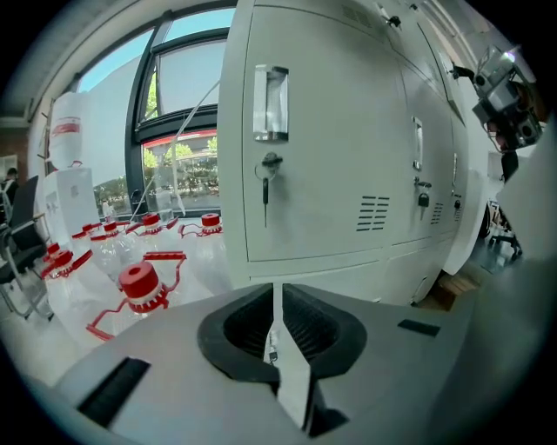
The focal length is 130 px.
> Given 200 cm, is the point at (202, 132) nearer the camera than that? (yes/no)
Yes
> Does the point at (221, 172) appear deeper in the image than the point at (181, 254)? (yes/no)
No
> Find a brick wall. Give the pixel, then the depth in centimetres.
I can't spot any brick wall.
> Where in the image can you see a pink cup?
No pink cup in view, so I can't say.
